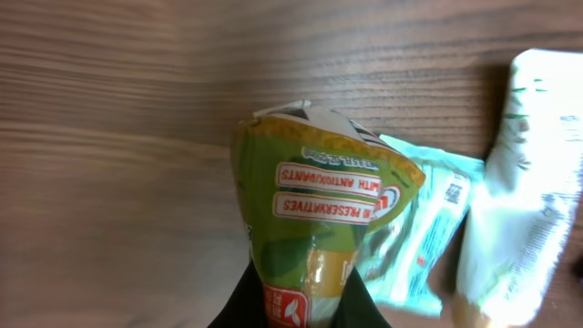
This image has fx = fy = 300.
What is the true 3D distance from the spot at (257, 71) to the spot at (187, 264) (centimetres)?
Approximately 16.9 centimetres
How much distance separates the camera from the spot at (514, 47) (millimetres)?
Approximately 211 millimetres
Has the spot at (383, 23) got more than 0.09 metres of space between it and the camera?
Yes
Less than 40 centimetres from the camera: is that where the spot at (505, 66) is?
Yes
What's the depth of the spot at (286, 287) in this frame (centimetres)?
Approximately 5.9 centimetres
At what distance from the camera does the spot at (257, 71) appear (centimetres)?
Approximately 21.4 centimetres
